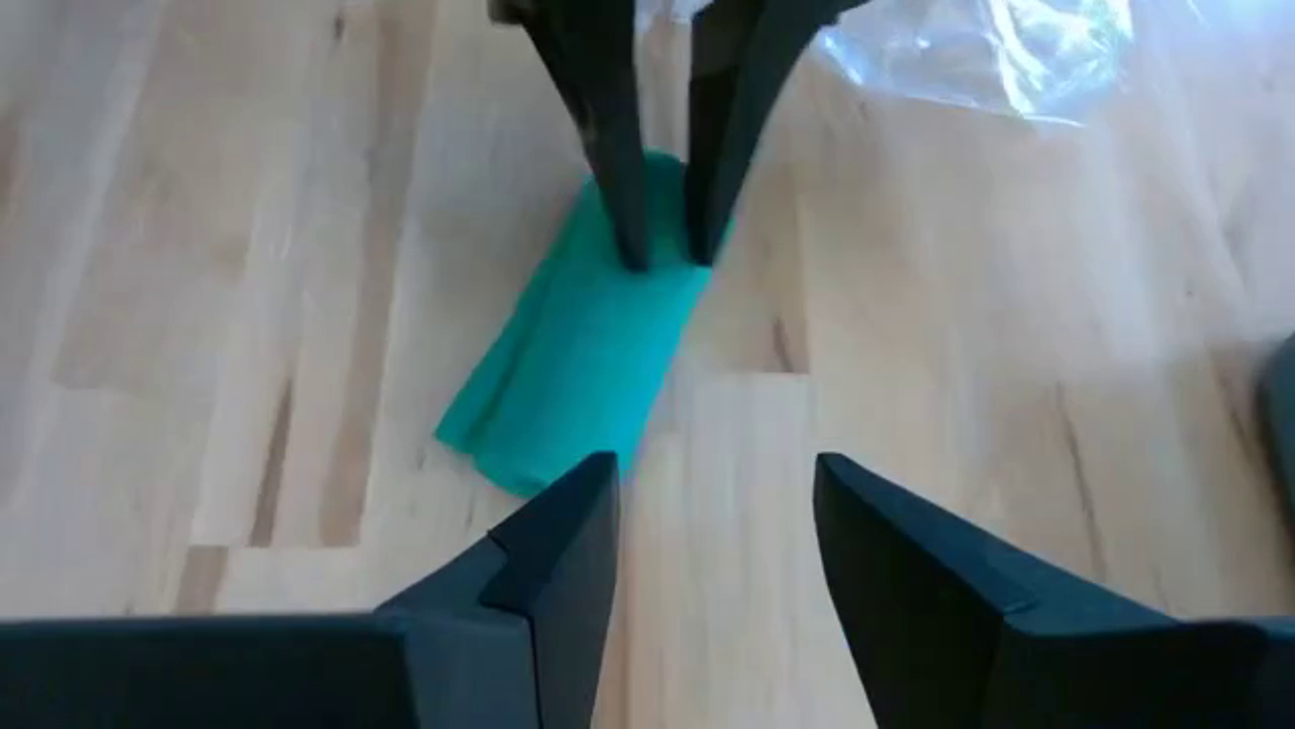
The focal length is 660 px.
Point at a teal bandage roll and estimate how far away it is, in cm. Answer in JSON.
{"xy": [555, 397], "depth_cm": 17.3}
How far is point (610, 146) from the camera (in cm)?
15.9
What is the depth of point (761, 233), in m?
0.223
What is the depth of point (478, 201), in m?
0.212
